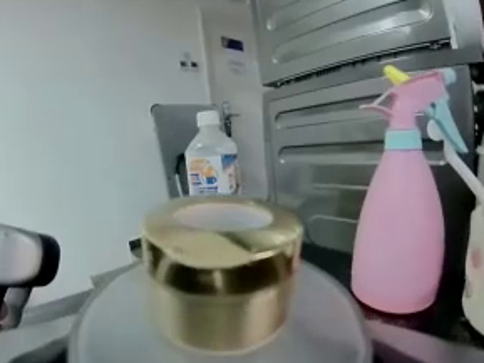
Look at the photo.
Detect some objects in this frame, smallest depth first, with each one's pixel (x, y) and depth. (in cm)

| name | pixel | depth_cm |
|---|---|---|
| pink spray bottle | [399, 251] | 18.4 |
| clear plastic bottle | [211, 158] | 32.2 |
| gray metal appliance | [175, 124] | 192.2 |

